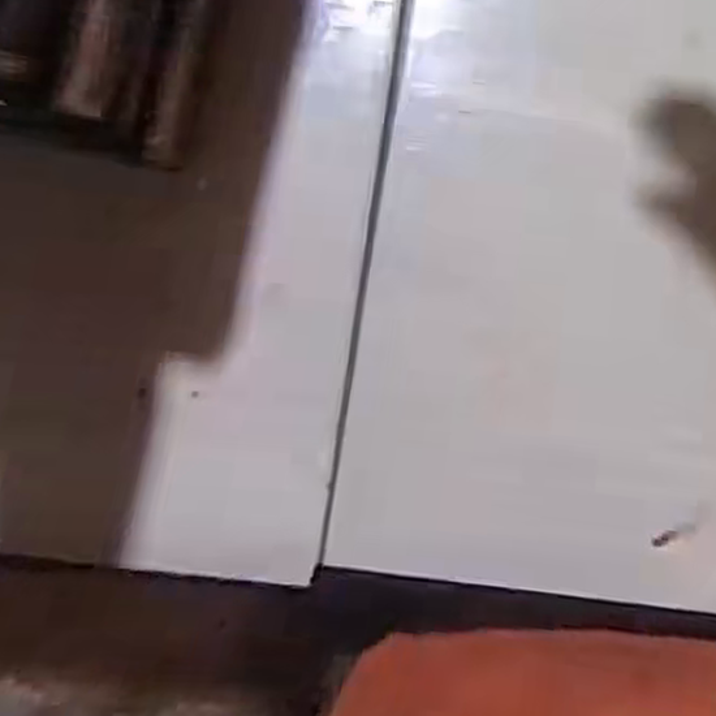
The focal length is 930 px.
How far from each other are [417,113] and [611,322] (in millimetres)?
130

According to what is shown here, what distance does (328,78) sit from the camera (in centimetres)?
41.5

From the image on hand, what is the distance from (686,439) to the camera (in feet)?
1.345

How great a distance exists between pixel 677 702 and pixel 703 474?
3.54 inches

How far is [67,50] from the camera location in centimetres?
28.1

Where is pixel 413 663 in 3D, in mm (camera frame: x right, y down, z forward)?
(28, 126, 429)

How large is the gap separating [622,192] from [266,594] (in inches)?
8.98

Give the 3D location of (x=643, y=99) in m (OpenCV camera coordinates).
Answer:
(0.127, -0.114, 0.387)

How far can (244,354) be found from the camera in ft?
1.402

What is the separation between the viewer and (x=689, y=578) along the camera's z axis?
1.369 ft

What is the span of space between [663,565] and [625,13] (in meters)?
0.247

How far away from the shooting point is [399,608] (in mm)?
445

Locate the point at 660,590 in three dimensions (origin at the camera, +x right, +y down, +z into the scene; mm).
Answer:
(136, 101, 420)

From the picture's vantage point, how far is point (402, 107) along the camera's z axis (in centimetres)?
41.3

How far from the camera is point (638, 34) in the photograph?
0.381 metres

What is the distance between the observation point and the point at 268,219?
0.421m
